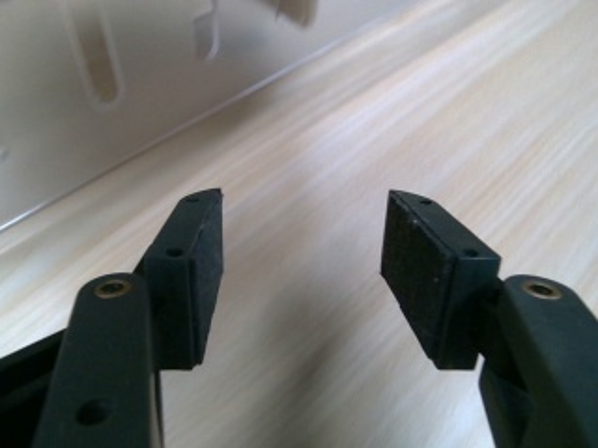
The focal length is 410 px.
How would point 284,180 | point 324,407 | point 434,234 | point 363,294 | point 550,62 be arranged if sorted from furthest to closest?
point 550,62, point 284,180, point 363,294, point 324,407, point 434,234

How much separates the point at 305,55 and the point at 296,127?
4.2 centimetres

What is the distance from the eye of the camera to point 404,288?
99 mm

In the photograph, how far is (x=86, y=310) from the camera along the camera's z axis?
0.214ft

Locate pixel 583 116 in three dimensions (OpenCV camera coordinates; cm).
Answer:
(12.9, -4.9, 18.9)

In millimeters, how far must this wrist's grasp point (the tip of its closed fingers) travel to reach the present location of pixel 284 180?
52

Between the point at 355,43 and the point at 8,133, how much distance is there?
0.529 ft

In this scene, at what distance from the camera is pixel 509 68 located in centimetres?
20.5

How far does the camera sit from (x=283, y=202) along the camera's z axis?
15.3 centimetres

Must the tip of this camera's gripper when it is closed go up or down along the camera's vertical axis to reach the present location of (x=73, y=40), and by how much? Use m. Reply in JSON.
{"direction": "up", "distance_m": 0.046}

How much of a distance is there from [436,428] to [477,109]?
13.8 cm

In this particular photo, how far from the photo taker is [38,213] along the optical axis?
141 millimetres

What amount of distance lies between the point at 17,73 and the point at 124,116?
0.038m

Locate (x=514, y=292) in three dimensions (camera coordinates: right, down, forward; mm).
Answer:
(38, 12, 73)

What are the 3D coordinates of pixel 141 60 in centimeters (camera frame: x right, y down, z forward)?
(-5.1, -5.3, 12.8)

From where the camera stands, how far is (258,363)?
0.120m

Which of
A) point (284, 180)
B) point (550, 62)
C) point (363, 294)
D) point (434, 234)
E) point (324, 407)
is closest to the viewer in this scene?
point (434, 234)

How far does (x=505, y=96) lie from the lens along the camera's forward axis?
19.3cm

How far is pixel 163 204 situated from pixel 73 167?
0.109 feet

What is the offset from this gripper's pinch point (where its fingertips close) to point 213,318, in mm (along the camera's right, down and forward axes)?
(-26, 34, 19)

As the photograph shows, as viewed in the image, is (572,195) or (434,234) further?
(572,195)

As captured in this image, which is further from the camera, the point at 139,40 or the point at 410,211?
the point at 139,40

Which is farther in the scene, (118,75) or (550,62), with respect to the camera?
(550,62)

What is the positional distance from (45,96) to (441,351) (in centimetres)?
12.4

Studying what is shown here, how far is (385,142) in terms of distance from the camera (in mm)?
172

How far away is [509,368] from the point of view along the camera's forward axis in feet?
0.234

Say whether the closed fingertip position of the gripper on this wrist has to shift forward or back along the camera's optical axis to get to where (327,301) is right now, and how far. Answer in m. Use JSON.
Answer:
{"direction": "forward", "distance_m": 0.025}
